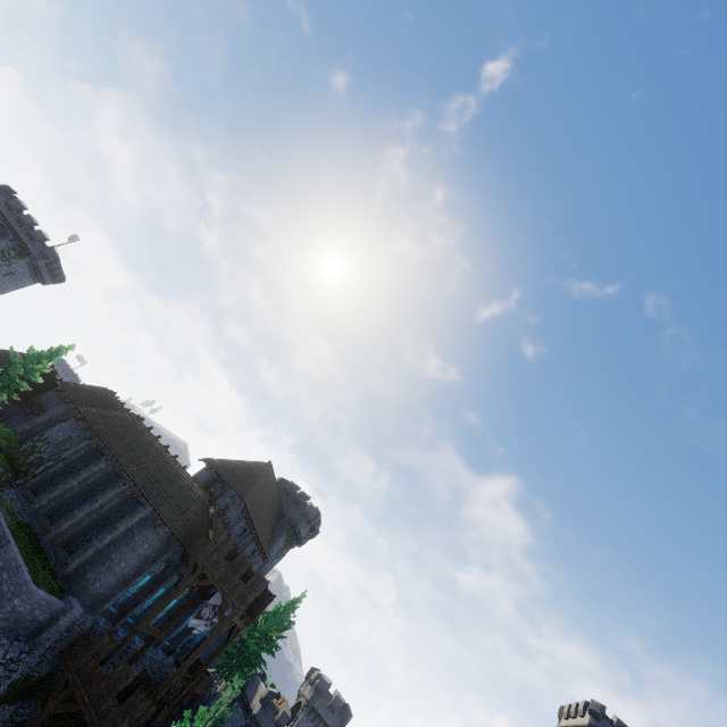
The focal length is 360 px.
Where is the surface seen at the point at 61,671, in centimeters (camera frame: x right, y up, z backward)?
(-1728, -1767, -2083)

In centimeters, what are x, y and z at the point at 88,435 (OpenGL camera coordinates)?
(-2292, -600, -3025)

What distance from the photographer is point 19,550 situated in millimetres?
20266

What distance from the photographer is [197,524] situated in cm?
2803

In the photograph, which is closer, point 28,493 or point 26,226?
point 28,493

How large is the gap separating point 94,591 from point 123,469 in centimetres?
813

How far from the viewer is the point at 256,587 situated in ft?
79.5

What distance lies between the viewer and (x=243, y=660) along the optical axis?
3900 cm

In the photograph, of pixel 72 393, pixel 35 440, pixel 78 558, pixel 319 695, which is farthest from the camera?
pixel 319 695

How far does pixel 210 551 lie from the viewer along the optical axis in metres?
25.8

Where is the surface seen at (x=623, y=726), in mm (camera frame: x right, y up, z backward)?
(33003, -46147, -46219)

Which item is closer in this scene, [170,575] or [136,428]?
[170,575]

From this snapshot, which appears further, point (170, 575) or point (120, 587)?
point (170, 575)

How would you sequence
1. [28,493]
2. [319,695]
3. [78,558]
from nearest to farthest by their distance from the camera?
1. [78,558]
2. [28,493]
3. [319,695]

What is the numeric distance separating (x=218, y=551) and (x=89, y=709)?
9355 millimetres

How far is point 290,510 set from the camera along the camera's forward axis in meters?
49.9

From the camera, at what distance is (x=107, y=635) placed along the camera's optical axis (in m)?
22.1

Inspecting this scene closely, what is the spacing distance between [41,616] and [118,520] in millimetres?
6296

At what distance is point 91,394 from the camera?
1499 inches

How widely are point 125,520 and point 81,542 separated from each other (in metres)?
2.74

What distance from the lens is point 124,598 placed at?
25.0 metres

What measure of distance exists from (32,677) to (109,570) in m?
5.73

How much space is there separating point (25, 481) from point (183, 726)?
89.3 feet
